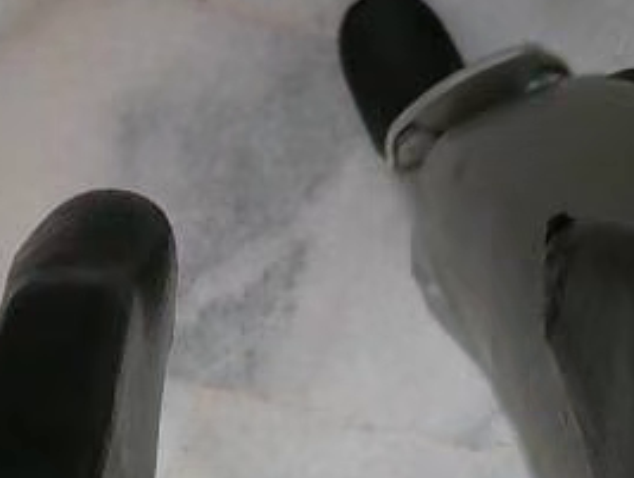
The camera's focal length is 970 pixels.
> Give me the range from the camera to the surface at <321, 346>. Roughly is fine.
67 centimeters, roughly.
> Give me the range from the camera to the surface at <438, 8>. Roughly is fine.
61 centimeters, roughly.
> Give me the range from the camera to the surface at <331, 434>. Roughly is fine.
69 centimeters, roughly.
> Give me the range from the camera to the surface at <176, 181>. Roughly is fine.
65 centimeters, roughly.
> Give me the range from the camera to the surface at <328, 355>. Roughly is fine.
67 centimeters, roughly.
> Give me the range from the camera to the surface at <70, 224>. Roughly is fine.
9 centimeters, roughly.
